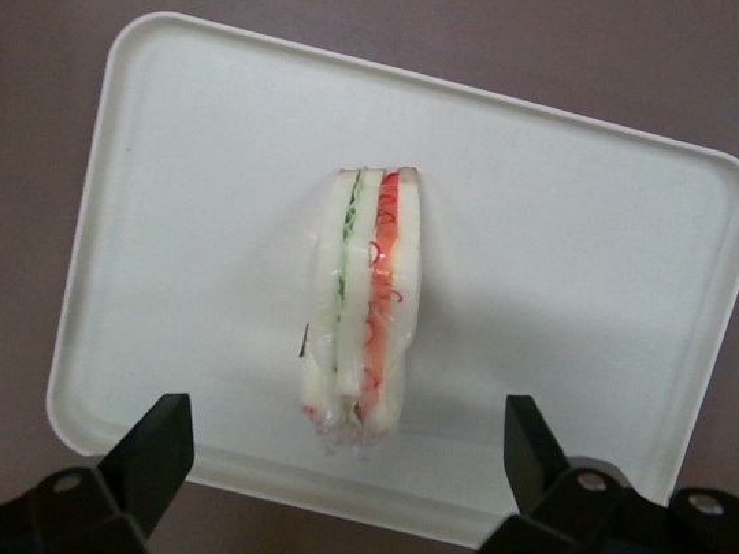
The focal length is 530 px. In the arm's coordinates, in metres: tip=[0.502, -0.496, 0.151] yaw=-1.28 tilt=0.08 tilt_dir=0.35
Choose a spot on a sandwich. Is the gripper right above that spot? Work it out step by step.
Sandwich: pixel (363, 308)
Going straight down, the gripper lands at: (365, 333)
Gap right in the image ≈ -0.002 m
Gap up in the image ≈ 0.012 m
Image right, in the arm's axes = (cos(yaw), sin(yaw)) = (cos(-1.28), sin(-1.28)) = (0.287, -0.958)
Image up, in the arm's axes = (-sin(yaw), cos(yaw)) = (0.958, 0.287)
Move = gap right · image right + gap up · image up = -0.002 · (0.287, -0.958) + 0.012 · (0.958, 0.287) = (0.011, 0.005) m
New position = tip + move = (0.502, -0.496) + (0.011, 0.005) = (0.513, -0.491) m
Distance to move = √(0.011² + 0.005²) = 0.012 m
Lined up (within 0.02 m)? 0.012 < 0.02, so yes
